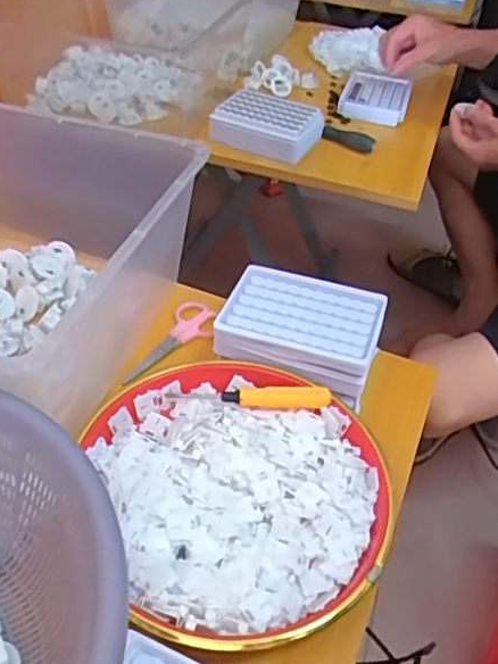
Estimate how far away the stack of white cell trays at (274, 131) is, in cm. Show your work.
Edge pixels: (213, 109), (319, 139)
True size ~ 14.7 cm
Apparent size = sqrt((319 - 213)**2 + (139 - 109)**2) = 110 px
Focal length ~ 640 px
Depth = focal length * true size / apparent size = 640 * 14.7 / 110 = 85.5 cm
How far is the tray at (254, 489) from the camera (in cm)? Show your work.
Edge pixels: (91, 462), (383, 462)
True size ~ 20.5 cm
Apparent size = 383 - 91 = 292 px
Depth = focal length * true size / apparent size = 640 * 20.5 / 292 = 44.9 cm
